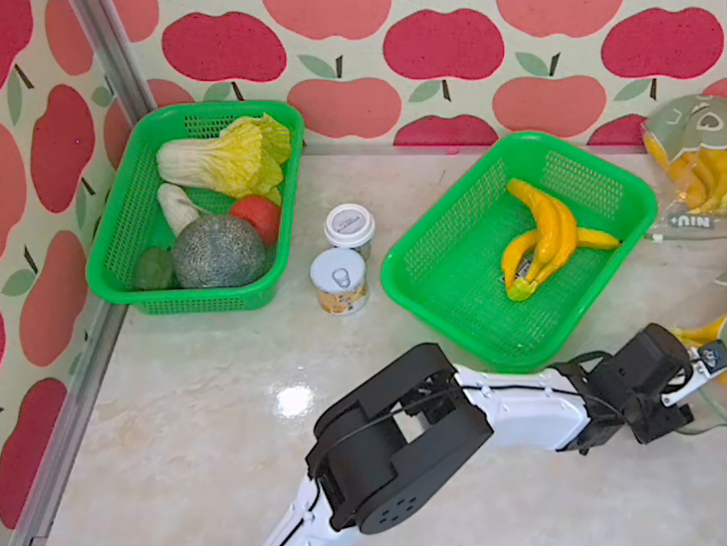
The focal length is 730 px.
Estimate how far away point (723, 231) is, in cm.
104.7
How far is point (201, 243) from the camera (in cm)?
96.0
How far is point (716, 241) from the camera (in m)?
1.07
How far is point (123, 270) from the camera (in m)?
1.02
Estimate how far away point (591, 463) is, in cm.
90.0
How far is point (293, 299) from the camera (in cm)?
105.2
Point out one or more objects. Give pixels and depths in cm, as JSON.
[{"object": "red tomato toy", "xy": [255, 208], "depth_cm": 106.6}, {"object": "green netted melon", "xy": [217, 251], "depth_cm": 96.0}, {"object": "napa cabbage toy", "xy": [248, 157], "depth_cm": 108.6}, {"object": "green basket with vegetables", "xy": [200, 208], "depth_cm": 111.1}, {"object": "empty green plastic basket", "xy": [448, 264], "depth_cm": 107.7}, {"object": "white lidded cup", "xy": [350, 226], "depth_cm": 104.8}]
